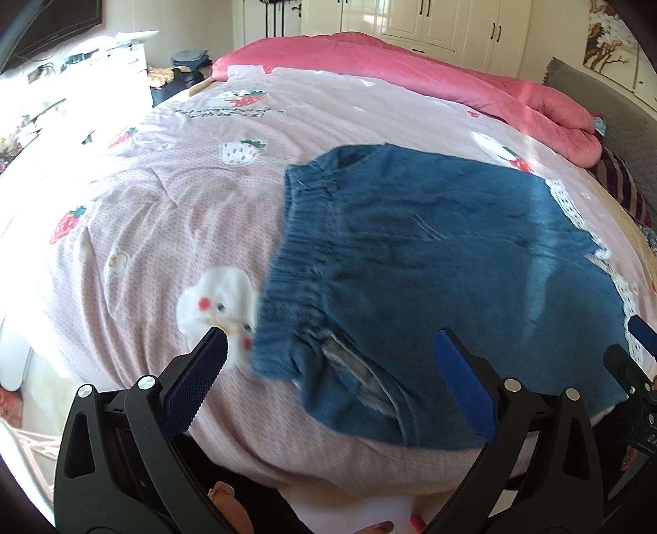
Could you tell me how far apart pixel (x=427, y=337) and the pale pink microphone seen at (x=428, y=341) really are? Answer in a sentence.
I can't answer that: there isn't a pale pink microphone in the photo.
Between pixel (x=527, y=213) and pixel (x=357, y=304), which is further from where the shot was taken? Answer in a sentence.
Pixel (x=527, y=213) is the farther one.
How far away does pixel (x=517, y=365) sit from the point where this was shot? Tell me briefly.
Depth: 13.9 cm.
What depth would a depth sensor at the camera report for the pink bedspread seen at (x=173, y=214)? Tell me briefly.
Approximately 21.6 cm.
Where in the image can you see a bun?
The camera can't see the bun from here.
